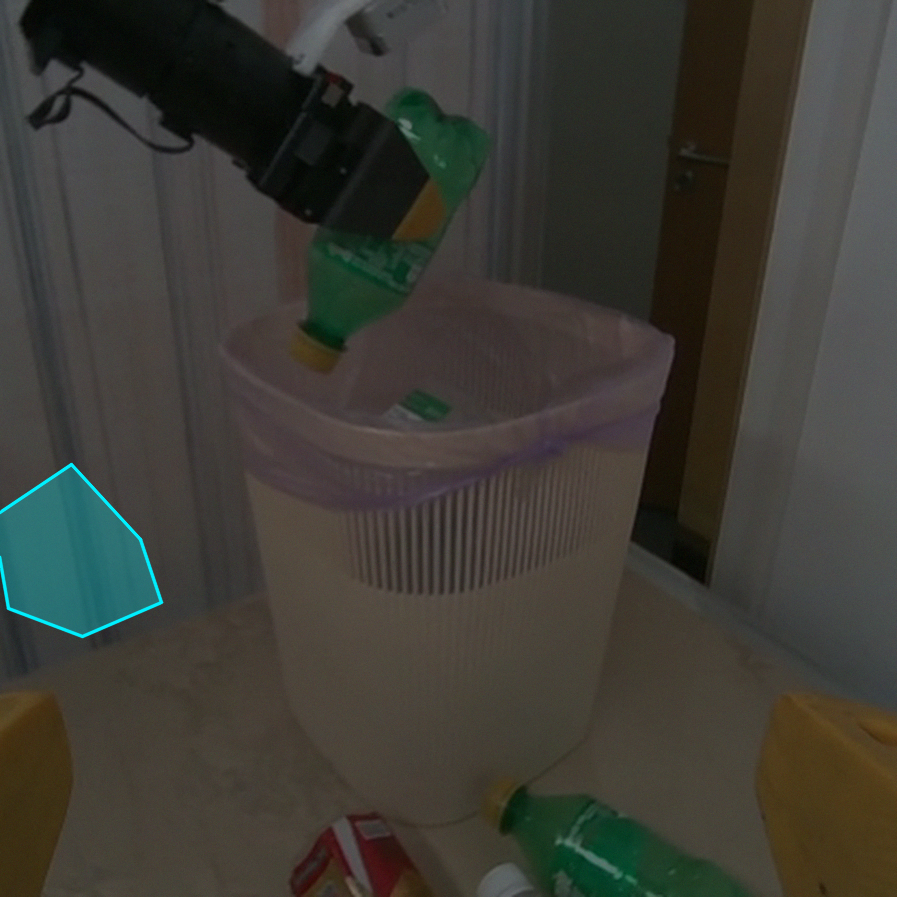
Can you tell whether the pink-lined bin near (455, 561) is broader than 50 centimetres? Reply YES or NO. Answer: NO.
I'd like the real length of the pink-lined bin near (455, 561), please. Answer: It comes to about 36.9 centimetres.
